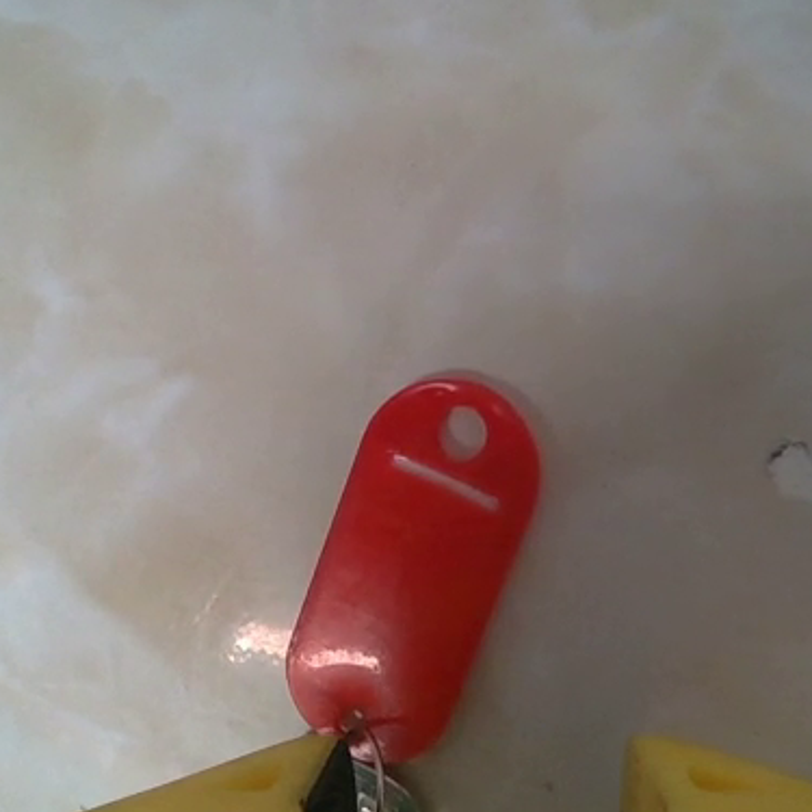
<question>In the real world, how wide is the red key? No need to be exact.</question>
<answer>About 2 cm, judging by the image.</answer>
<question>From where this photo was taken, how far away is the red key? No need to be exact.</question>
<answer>Roughly 10 cm.</answer>
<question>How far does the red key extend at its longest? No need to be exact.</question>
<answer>It measures roughly 4 cm.</answer>
